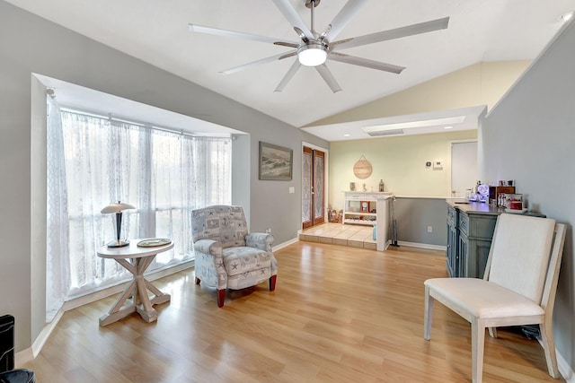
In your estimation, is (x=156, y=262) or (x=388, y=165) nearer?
(x=156, y=262)

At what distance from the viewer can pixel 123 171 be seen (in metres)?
2.86

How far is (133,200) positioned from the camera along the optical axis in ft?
9.75

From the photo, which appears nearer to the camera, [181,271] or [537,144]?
[537,144]

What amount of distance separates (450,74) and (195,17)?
3791 millimetres

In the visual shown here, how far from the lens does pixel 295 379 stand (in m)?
1.56

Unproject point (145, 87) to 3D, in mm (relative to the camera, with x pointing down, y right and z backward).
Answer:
(-1064, -1454, -2451)

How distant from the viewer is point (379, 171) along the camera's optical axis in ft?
20.3

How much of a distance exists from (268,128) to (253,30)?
209cm

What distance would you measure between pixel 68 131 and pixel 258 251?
2.31m

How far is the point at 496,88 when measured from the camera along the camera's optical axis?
3.53 metres

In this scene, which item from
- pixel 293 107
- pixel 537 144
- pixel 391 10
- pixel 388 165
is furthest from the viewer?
pixel 388 165

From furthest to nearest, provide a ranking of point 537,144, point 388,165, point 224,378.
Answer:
point 388,165 > point 537,144 > point 224,378

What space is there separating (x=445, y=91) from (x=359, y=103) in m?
1.31

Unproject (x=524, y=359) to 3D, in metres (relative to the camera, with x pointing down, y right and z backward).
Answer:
(1.21, 1.70, -1.72)

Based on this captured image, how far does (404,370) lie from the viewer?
1628 mm

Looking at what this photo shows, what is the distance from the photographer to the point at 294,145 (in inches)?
202

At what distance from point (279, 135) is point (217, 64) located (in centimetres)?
211

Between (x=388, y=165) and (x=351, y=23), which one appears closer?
(x=351, y=23)

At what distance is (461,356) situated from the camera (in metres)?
1.77

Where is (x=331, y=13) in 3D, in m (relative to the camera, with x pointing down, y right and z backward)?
(-1.66, 0.41, -2.22)

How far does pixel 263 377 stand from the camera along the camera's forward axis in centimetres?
158

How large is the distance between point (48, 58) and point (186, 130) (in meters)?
1.78
